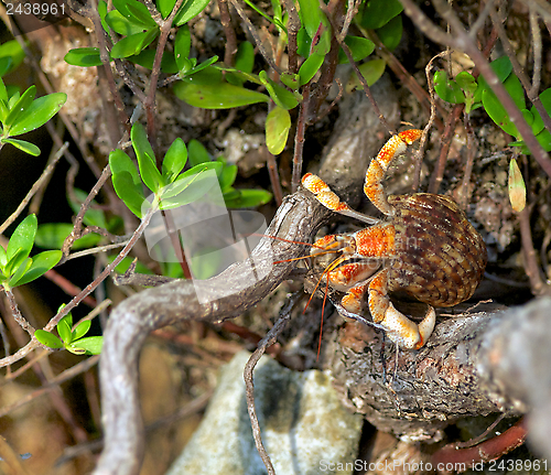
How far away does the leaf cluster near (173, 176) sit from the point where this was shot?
12.6 cm
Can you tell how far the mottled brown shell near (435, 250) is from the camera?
13.4 cm
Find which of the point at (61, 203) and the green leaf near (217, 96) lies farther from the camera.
the point at (61, 203)
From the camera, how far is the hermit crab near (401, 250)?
13.8 cm
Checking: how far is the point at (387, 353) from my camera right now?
13.7 cm
